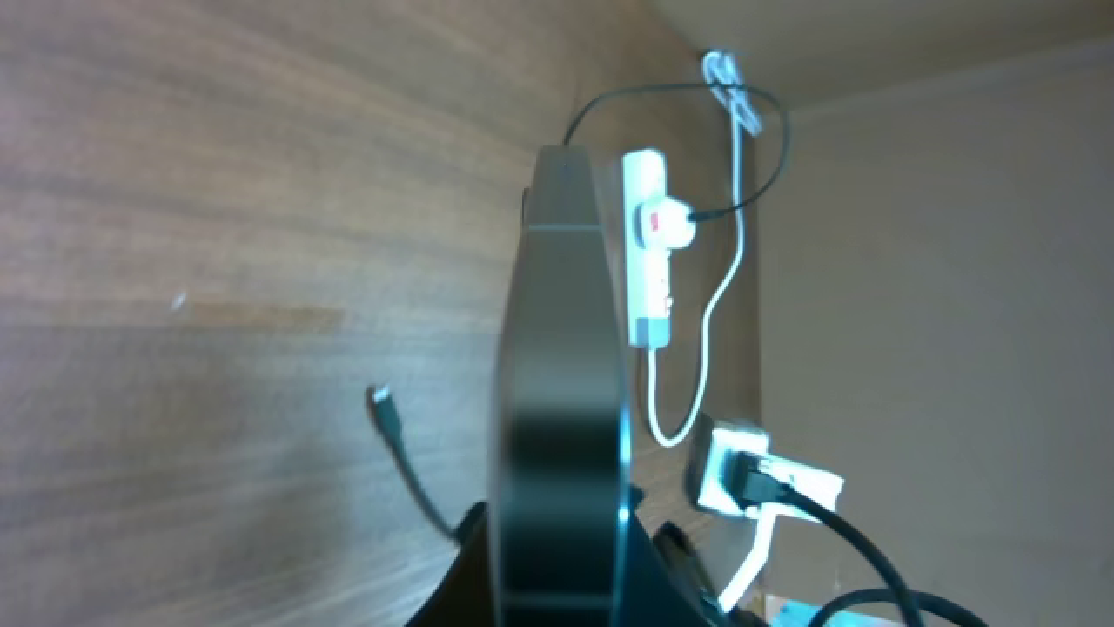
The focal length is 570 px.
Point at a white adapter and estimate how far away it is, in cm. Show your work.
Location: (658, 232)
Edges: (656, 150), (661, 347)
Size in pixels = sqrt((661 - 656)^2 + (347 - 150)^2) = 197 px
Physical size ≈ 20.4 cm
Depth = focal length * physical size / size in pixels = 570 * 20.4 / 197 = 59.0 cm
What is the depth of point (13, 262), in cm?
21.4
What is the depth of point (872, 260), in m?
0.825
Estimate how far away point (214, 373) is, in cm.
26.8
